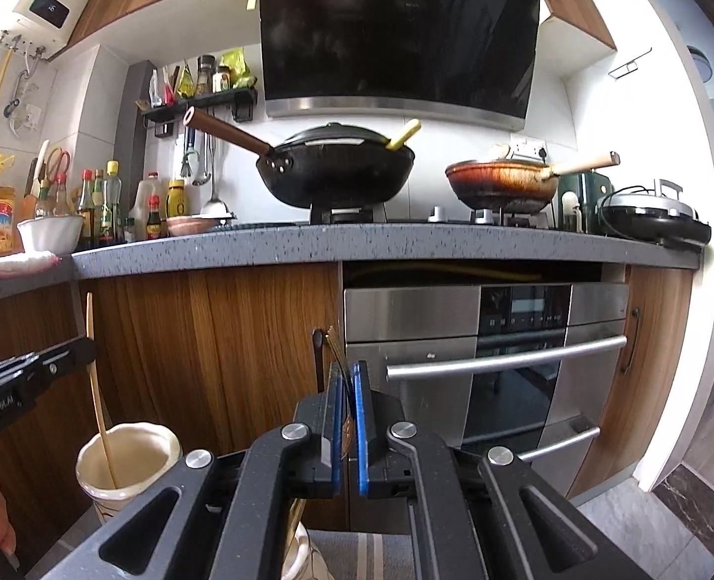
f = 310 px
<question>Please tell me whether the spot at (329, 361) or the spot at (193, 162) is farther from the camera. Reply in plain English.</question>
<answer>Looking at the spot at (329, 361) and the spot at (193, 162), the one further back is the spot at (193, 162).</answer>
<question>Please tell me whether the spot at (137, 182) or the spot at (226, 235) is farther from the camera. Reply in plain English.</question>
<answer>Looking at the spot at (137, 182) and the spot at (226, 235), the one further back is the spot at (137, 182).</answer>
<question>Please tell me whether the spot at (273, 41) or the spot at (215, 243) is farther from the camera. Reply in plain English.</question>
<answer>Looking at the spot at (273, 41) and the spot at (215, 243), the one further back is the spot at (273, 41).</answer>
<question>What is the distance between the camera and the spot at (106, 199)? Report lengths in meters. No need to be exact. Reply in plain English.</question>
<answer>The spot at (106, 199) has a depth from the camera of 0.58 meters.</answer>
